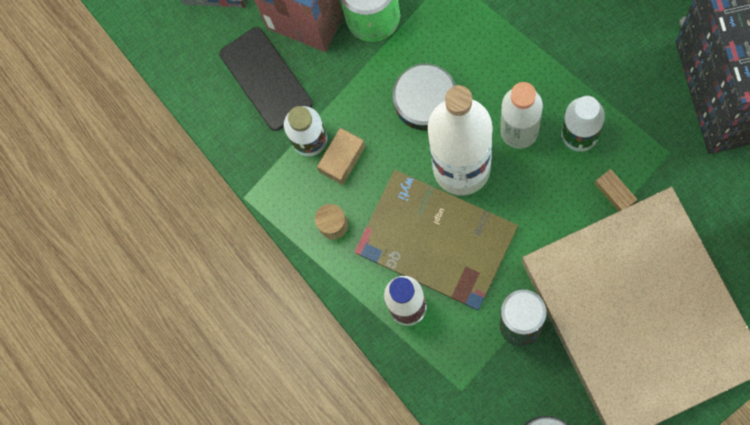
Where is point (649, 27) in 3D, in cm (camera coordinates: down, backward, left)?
(-24.8, -174.3, -36.8)

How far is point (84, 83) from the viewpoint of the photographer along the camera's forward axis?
2.522 metres

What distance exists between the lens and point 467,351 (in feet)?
5.468

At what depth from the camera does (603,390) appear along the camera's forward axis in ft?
5.268

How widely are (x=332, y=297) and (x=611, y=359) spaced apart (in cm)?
36.5

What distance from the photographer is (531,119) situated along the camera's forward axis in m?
1.607

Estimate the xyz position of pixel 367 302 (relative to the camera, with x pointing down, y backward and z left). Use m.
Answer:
(0.117, -1.691, 0.010)

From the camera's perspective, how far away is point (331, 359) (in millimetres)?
2369

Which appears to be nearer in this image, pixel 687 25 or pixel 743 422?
pixel 687 25

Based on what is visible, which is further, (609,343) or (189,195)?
(189,195)

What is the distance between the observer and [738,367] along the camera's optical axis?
1.599 metres

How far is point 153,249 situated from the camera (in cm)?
243.9

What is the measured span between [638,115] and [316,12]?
1.463ft

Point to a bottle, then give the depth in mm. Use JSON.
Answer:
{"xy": [305, 130], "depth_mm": 1659}

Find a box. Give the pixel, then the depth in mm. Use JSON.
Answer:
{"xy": [341, 156], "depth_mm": 1704}

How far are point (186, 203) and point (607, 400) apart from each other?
3.593ft

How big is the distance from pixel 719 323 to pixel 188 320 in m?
1.107

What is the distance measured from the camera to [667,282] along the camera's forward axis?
1629mm

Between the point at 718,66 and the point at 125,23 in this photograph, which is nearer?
the point at 718,66
